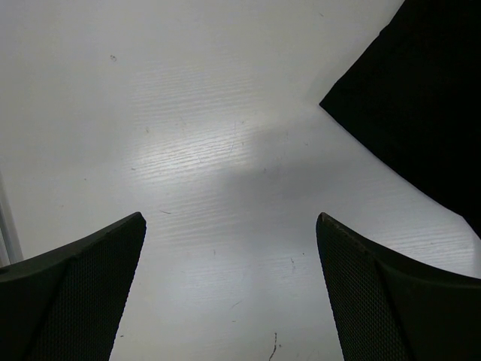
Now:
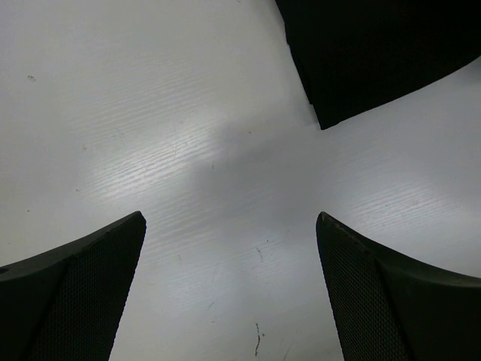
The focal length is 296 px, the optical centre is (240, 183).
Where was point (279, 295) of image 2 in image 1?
[304, 310]
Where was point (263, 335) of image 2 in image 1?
[280, 345]
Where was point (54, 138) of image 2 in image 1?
[122, 117]
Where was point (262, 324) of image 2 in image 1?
[281, 335]
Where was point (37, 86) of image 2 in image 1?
[117, 67]
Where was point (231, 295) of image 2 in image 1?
[256, 300]
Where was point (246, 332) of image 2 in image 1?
[264, 339]
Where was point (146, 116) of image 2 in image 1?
[210, 111]
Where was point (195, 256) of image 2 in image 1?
[229, 253]
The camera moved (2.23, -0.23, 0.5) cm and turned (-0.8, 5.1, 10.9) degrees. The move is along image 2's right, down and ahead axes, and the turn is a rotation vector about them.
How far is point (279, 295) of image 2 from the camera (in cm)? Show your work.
Same point in image 1: (304, 310)
Lens distortion: small
Without the rotation = (304, 310) rotated by (0.8, -5.1, -10.9) degrees = (299, 291)
Parallax in x = 299 - 279 = 20 px
Pixels from centre = 299 - 240 = 59 px
Depth = (focal length · move right - pixels from centre · move ahead) / parallax = (296 · 2.23 - 59 · 0.5) / 20 = (660.08 - 29.5) / 20 = 630.58 / 20 = 31.5 cm
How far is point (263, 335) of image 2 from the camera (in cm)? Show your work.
Same point in image 1: (280, 345)
Lens distortion: small
Without the rotation = (280, 345) rotated by (0.8, -5.1, -10.9) degrees = (282, 330)
Parallax in x = 282 - 263 = 19 px
Pixels from centre = 282 - 240 = 42 px
Depth = (focal length · move right - pixels from centre · move ahead) / parallax = (296 · 2.23 - 42 · 0.5) / 19 = (660.08 - 21) / 19 = 639.08 / 19 = 33.6 cm
